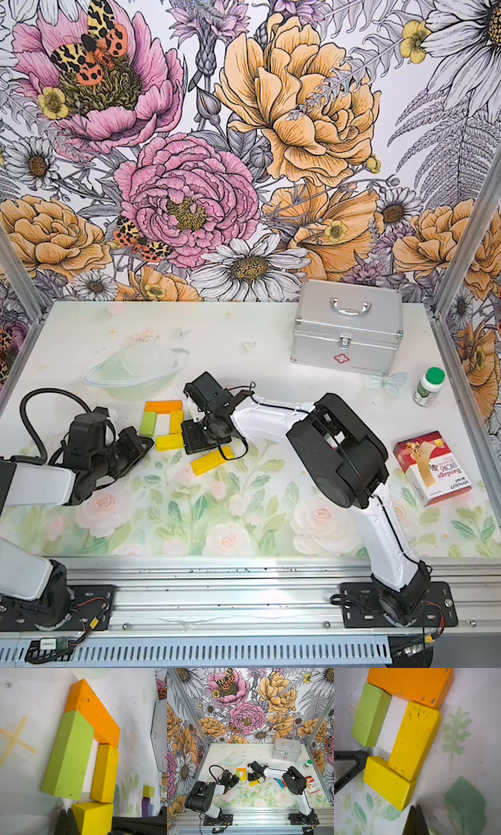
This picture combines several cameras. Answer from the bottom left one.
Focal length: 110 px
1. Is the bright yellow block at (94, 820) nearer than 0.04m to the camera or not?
No
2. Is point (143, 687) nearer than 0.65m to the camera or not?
Yes
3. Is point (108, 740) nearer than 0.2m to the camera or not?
Yes
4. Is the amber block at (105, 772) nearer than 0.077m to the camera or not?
No
